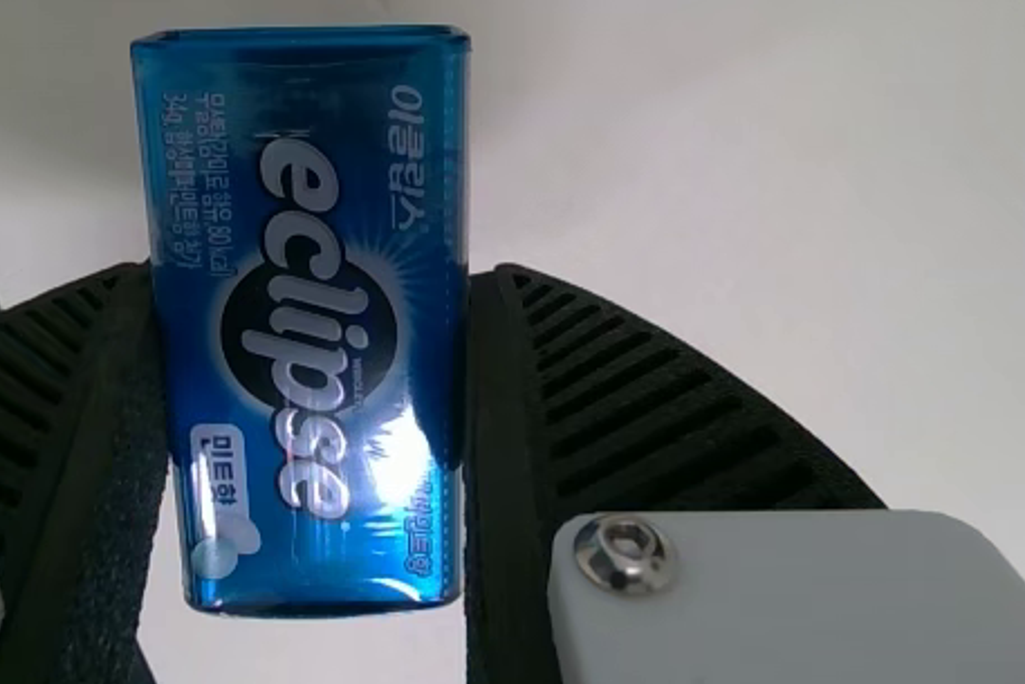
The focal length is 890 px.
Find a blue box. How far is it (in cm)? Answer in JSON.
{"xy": [303, 149], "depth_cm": 9.9}
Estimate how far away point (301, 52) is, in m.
0.10
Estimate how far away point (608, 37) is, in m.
0.17
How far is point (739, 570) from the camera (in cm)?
6.1
